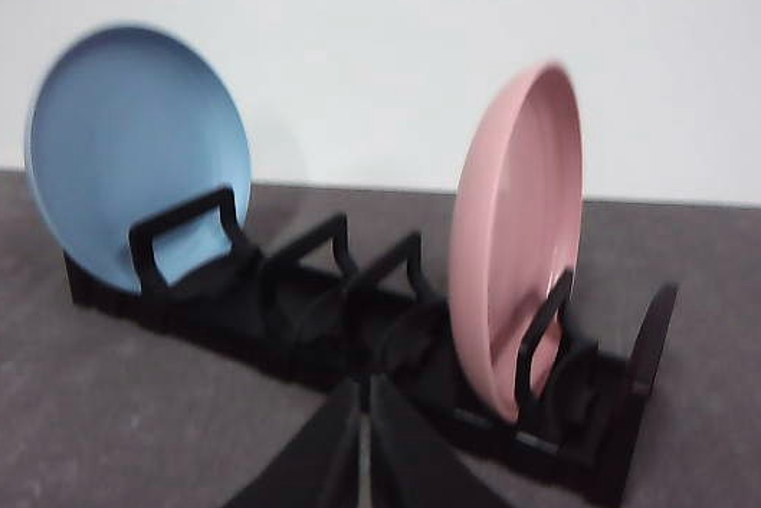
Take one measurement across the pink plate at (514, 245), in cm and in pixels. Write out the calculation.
Actual span ≈ 16.9 cm
Edge pixels: (495, 407), (535, 67)
Apparent span = √((535 − 495)² + (407 − 67)²) = 342 px
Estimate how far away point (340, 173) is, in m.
0.76
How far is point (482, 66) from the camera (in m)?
0.69
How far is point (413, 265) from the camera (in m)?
0.46
